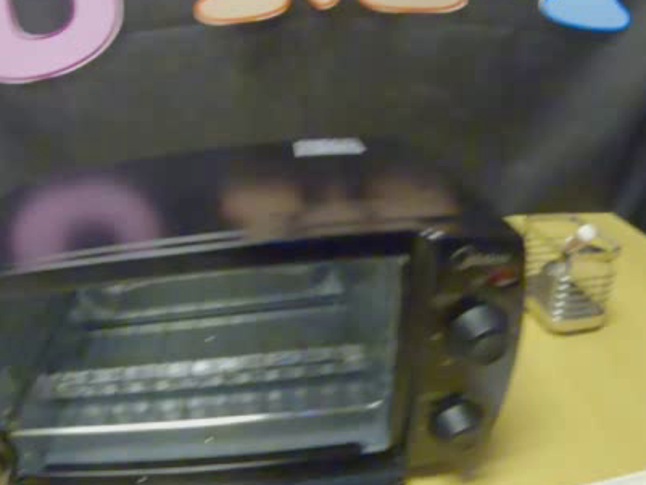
Q1. Compute the depth of the point at (492, 384) in camera coordinates. Give it in cm.
A1. 28.5

Q2. How far away does the point at (29, 377) sit from the point where this was shot (cm)?
A2. 31.9

Q3. For the point at (561, 18) and the point at (511, 352), which is farther from the camera?
A3. point at (561, 18)

